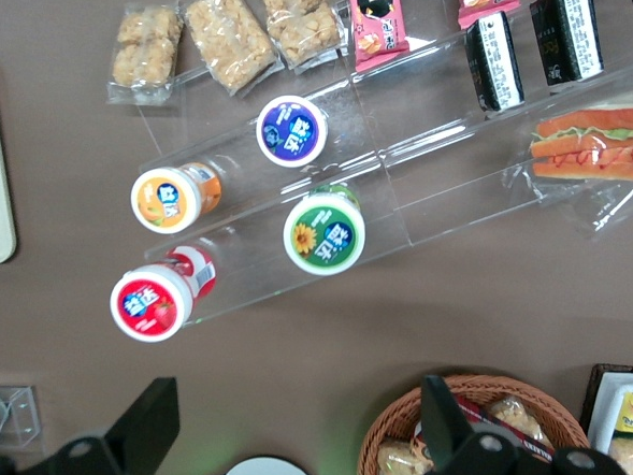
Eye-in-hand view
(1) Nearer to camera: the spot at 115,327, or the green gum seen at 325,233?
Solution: the green gum seen at 325,233
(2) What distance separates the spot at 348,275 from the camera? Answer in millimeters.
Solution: about 526 mm
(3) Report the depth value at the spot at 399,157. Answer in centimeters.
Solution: about 48.4 cm
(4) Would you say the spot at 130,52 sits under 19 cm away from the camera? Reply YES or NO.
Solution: NO
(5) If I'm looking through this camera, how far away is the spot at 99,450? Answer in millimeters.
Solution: about 97 mm
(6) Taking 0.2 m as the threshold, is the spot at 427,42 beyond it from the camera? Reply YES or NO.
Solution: YES
